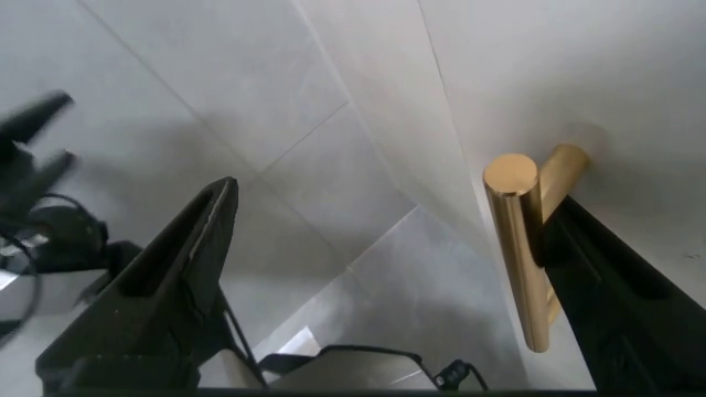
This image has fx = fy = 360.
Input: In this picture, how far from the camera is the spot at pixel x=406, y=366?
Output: The depth is 574 millimeters.
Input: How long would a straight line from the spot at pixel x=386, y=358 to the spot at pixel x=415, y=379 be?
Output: The distance is about 60 millimeters.
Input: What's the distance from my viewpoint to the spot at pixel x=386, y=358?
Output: 597 millimeters from the camera.
